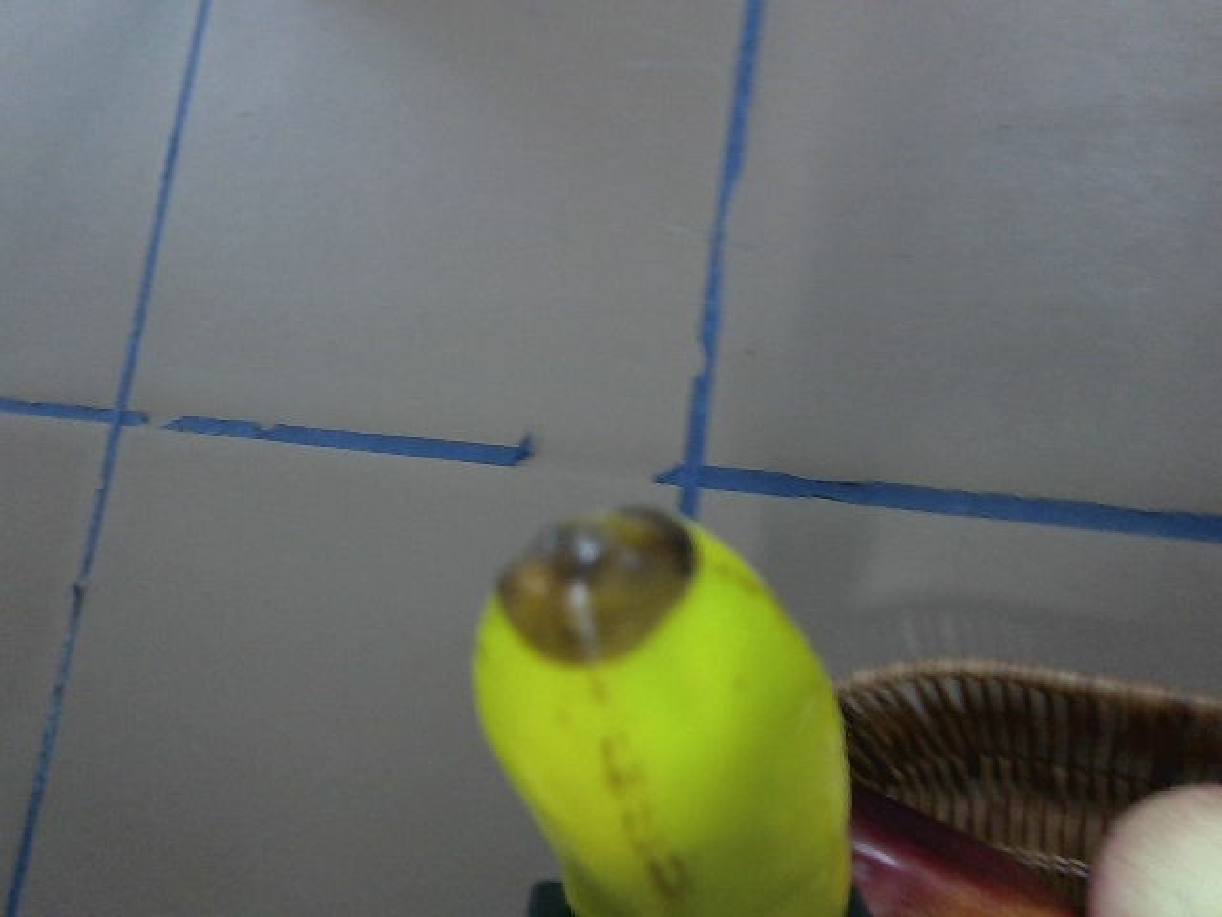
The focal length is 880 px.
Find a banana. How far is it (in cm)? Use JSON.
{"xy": [659, 711], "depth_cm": 11.6}
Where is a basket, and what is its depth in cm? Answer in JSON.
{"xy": [1024, 755], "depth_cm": 30.2}
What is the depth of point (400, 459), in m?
0.465
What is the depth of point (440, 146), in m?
0.491
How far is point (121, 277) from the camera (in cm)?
59.3
